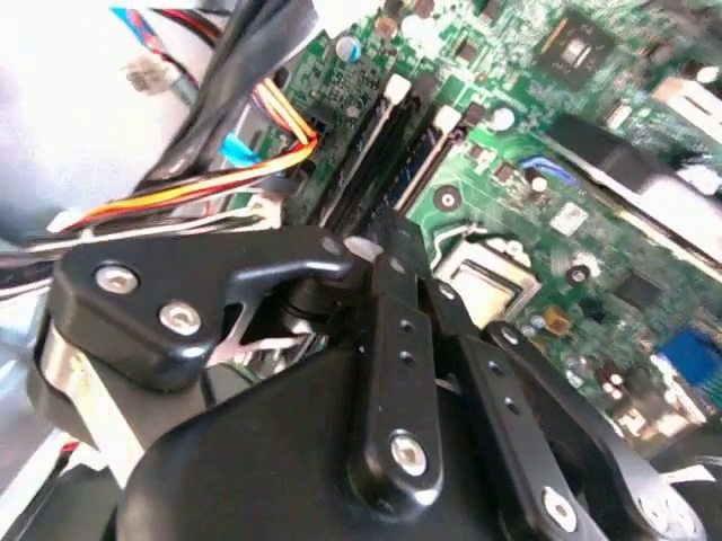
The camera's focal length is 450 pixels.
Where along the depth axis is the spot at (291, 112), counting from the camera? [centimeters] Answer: 14.2 cm.
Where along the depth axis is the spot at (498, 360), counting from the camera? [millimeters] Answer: 98 mm.
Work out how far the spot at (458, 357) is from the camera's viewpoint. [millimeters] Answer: 99 mm.
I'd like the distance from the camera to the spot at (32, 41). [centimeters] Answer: 18.5 cm.
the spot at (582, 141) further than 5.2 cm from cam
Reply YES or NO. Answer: YES.
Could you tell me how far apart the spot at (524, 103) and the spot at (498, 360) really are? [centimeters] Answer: 11.8 cm.
